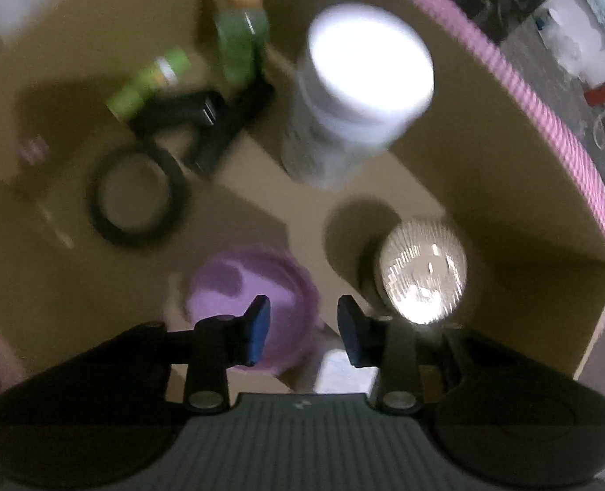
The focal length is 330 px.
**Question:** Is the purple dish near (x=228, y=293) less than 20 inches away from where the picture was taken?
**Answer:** yes

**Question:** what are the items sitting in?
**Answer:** They're on the bottom of an open brown cardboard box.

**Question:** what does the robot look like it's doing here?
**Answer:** The open gripper is over a group of small objects, probably about to pick one up.

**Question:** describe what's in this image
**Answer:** A black two-fingered gripper points down at assorted small items, including a white-lidded container, a purple round object, a black ring and a shiny metallic round piece.

